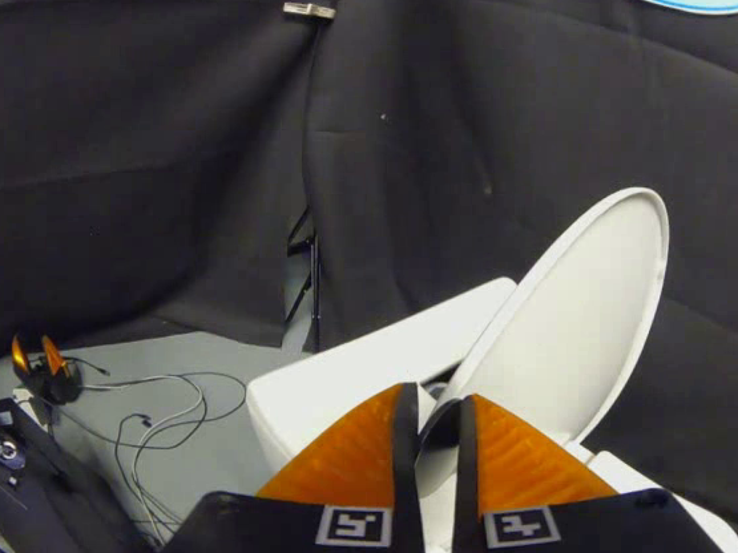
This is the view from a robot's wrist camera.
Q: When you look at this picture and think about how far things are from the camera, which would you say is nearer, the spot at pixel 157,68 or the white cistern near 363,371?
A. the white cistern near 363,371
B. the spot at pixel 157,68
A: A.
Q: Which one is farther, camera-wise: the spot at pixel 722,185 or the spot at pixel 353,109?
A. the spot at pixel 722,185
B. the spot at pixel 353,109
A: B.
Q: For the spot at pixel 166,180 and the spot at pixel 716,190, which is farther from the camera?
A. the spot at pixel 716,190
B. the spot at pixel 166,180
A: B.
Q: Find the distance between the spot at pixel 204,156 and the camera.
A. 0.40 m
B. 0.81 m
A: B.
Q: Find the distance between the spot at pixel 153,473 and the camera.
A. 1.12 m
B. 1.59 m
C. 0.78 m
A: C.
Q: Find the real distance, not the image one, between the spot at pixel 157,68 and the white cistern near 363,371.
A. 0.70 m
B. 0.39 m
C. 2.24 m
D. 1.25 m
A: A.
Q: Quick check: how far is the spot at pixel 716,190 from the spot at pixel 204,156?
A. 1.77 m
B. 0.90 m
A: B.
